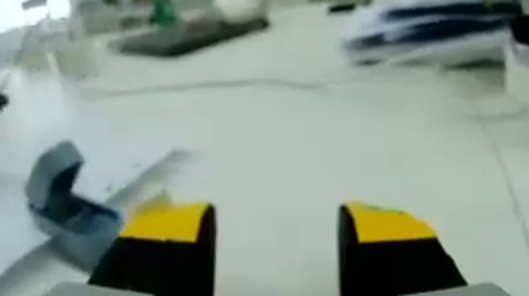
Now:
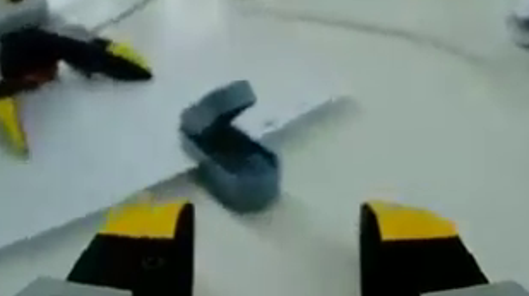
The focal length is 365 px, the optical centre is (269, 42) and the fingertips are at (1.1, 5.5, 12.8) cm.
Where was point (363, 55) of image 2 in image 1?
[197, 110]
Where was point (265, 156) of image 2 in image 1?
[109, 216]
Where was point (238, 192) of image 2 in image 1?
[88, 252]
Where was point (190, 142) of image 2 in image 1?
[42, 218]
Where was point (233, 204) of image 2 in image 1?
[89, 265]
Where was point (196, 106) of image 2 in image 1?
[32, 177]
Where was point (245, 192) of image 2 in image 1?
[94, 249]
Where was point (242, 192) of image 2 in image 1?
[90, 251]
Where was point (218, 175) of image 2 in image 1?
[70, 242]
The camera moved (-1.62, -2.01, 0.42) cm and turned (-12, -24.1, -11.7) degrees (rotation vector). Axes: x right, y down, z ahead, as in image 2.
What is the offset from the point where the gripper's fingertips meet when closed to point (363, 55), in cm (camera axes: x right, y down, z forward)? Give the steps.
In image 1: (197, 110)
Lens distortion: small
Corrected for the turn = (197, 110) rotated by (12, 24.1, 11.7) degrees = (348, 32)
Parallax in y = 32 - 55 = -23 px
Pixels from centre = 32 - 42 = -10 px
Depth = (focal length * move down - pixels from centre * move ahead) / parallax = (365 * (-2.01) - (-10) * 0.42) / (-23) = (-733.65 - (-4.2)) / (-23) = -729.45 / (-23) = 31.7 cm
Right of the camera ~ 8.4 cm
Down from the camera ~ 1.2 cm
From the fingertips = (right, down, depth) - fingertips = (8.4, 1.2, 31.7) - (1.1, 5.5, 12.8) = (7.3, -4.3, 18.9) cm
Between the fingers? no
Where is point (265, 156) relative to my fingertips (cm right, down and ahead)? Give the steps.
In image 1: (109, 216)
Lens distortion: too large to triangulate
Depth ~ 16.0 cm
Right of the camera ~ -0.2 cm
Down from the camera ~ 5.2 cm
From the fingertips = (right, down, depth) - fingertips = (-0.2, 5.2, 16.0) - (1.1, 5.5, 12.8) = (-1.3, -0.3, 3.2) cm
Between the fingers? no
